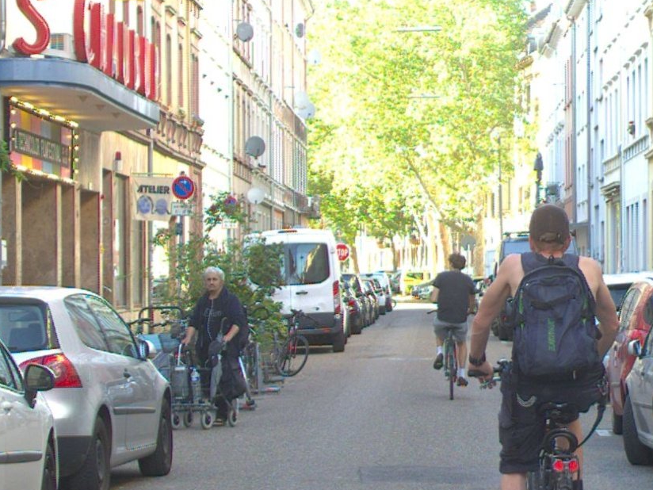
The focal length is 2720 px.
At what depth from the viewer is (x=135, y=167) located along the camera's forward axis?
5386 cm

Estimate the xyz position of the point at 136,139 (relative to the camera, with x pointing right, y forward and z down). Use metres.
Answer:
(-3.70, 53.41, -2.04)

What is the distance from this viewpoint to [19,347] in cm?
1450

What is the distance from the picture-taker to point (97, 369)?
18.0m

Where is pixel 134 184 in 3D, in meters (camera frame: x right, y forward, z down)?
(-3.79, 53.99, -1.18)

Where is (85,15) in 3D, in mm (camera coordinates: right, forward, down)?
(-3955, 45068, -3737)

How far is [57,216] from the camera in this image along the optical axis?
45225mm

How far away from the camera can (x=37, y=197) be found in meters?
41.1

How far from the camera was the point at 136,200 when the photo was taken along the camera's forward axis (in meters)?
54.0

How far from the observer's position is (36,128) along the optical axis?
4018cm

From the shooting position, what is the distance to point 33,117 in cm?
3997

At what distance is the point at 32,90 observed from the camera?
131 ft
